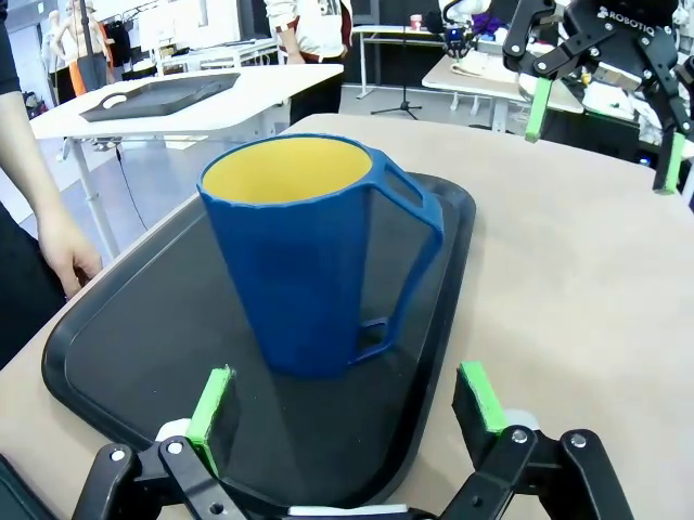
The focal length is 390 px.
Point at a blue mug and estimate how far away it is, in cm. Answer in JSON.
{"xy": [287, 222], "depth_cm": 14.1}
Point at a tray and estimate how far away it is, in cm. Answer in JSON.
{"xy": [131, 356], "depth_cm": 23.1}
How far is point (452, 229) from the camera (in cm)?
33.0
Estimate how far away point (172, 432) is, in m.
0.105
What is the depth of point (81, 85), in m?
3.076
